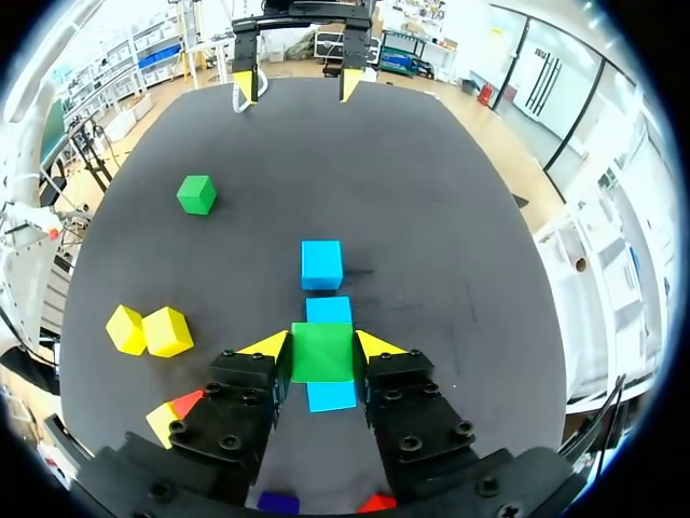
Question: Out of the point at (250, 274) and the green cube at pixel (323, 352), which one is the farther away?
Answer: The point at (250, 274).

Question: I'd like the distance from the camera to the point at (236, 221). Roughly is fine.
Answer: About 8 inches.

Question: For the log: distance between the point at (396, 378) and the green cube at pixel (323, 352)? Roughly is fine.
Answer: About 2 inches.

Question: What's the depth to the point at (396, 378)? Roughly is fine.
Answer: About 3 inches.

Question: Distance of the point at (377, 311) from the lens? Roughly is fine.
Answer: About 7 inches.

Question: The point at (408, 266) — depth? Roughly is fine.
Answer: About 8 inches.

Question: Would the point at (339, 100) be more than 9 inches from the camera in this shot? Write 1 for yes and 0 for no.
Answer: 1

